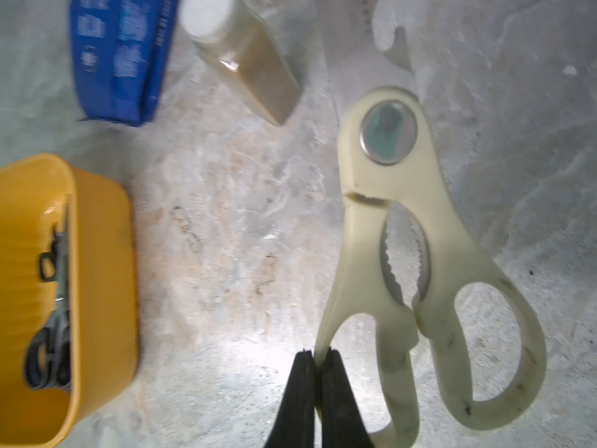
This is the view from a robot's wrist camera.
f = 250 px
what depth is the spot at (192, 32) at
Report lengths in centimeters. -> 15.9cm.
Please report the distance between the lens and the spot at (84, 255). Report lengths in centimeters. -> 23.8cm.
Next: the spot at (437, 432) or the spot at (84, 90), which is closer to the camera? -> The spot at (437, 432).
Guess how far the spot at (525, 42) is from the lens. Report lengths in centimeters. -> 18.7cm.
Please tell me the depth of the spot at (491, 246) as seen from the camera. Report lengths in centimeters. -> 18.7cm.
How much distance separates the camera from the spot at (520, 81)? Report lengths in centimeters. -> 18.7cm.
